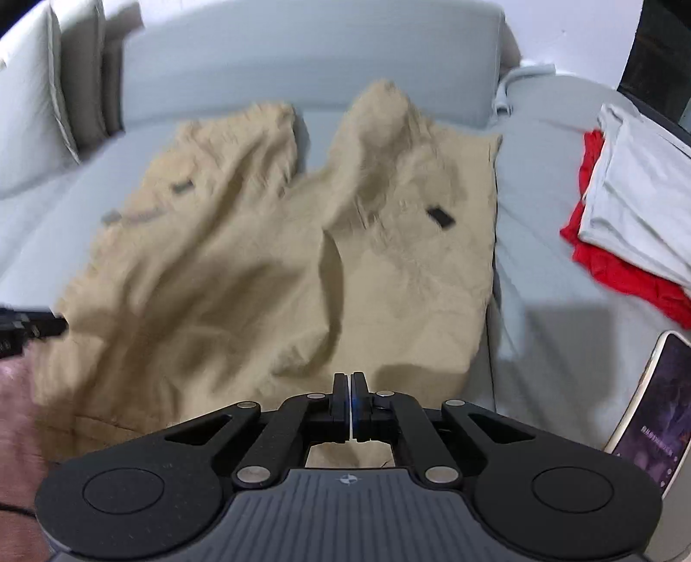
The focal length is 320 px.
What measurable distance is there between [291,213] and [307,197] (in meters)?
0.029

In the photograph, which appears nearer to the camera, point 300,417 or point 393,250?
point 300,417

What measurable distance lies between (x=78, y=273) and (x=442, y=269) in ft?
1.373

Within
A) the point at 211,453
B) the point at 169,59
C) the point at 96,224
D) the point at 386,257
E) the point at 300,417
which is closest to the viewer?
the point at 211,453

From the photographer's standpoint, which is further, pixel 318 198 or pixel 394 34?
pixel 394 34

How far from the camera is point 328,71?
43.1cm

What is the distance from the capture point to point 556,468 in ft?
0.161

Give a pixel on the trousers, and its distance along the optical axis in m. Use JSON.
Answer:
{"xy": [259, 268], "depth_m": 0.245}

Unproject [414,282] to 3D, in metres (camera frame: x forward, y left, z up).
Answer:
(0.247, -0.049, 0.015)

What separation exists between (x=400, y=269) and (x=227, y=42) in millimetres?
537

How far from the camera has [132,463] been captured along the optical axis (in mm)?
48

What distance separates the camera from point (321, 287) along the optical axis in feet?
0.773

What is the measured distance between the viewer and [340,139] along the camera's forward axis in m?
0.360

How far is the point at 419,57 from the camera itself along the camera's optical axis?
0.393 m

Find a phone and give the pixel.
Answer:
(652, 410)

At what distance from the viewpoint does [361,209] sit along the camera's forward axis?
0.293 metres

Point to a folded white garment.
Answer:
(635, 203)

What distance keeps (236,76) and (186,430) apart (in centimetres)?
60.6

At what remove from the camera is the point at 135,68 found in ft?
1.419

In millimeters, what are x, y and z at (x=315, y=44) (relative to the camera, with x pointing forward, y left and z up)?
(399, 62, 424)
